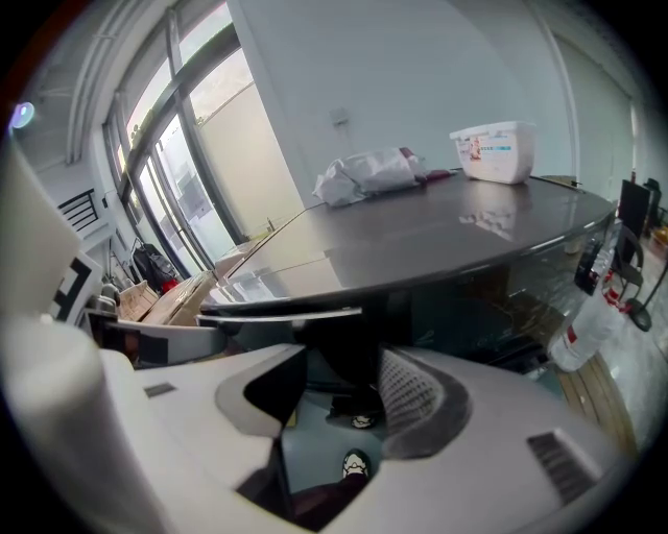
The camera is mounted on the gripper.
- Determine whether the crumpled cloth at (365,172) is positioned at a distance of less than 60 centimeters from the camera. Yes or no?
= Yes
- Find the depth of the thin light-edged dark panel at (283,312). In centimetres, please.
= 11.1
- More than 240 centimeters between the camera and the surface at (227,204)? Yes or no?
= No
